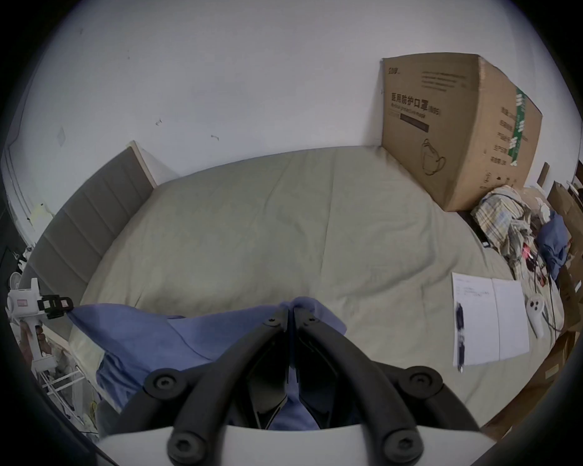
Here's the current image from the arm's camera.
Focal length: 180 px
Operator: Estimate the camera's range to pixel (263,206).
Robot: 56.6cm.
Operator: Estimate the camera's range to pixel (320,141).
Robot: 87.6cm.
Operator: Estimate the camera's range to pixel (265,257).
Robot: 41.7cm.
Operator: Estimate the camera's range to pixel (384,285).
Robot: 31.8cm.
Operator: Estimate the camera's range to pixel (450,252).
Robot: 32.9cm.
Operator: Estimate the camera's range to pixel (247,83).
Robot: 65.4cm.
